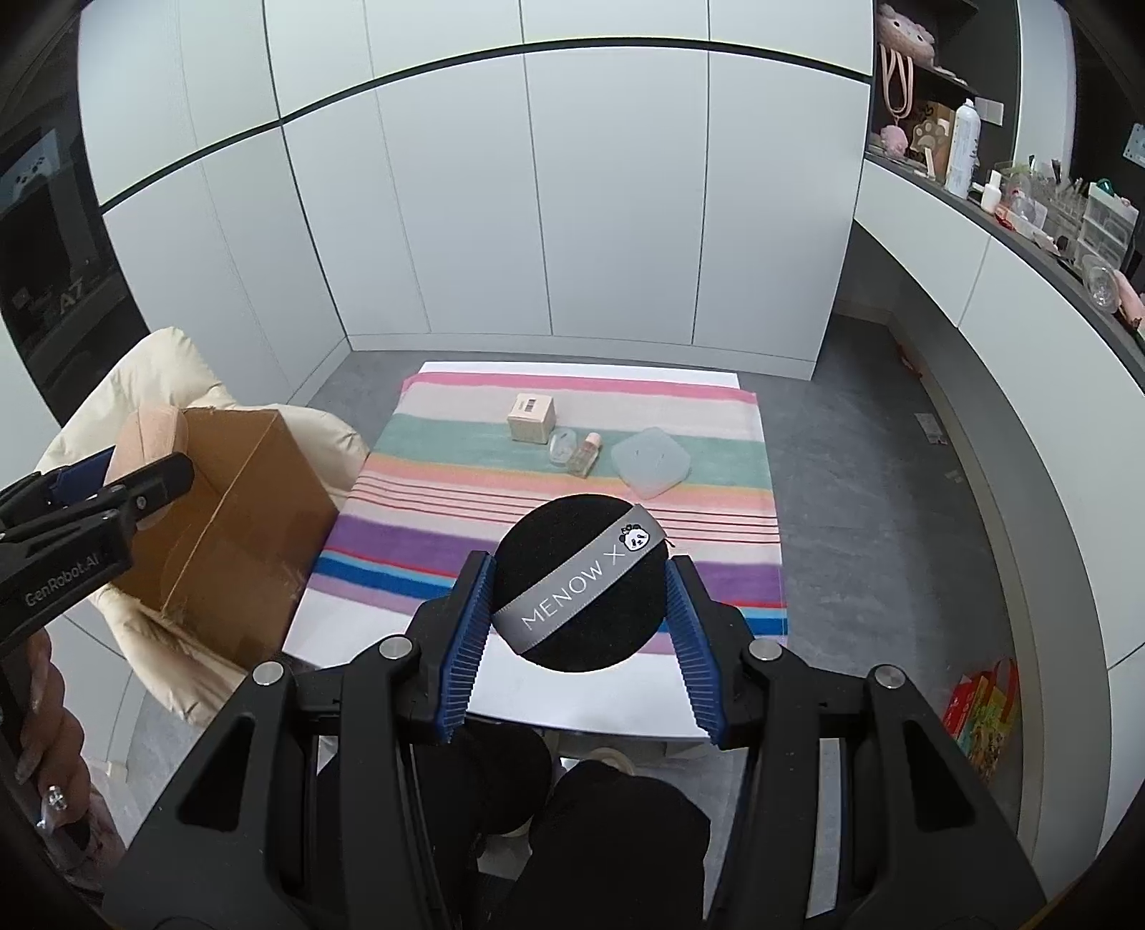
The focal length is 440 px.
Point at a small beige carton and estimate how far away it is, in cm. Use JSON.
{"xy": [532, 417], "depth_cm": 58.0}
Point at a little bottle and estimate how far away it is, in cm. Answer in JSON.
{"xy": [585, 455], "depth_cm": 57.5}
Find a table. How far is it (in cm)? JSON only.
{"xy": [573, 691], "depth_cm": 38.2}
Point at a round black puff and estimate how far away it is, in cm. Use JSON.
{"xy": [582, 581], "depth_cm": 11.4}
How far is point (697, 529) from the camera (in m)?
0.500
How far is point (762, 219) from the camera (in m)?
1.033
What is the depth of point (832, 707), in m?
0.060
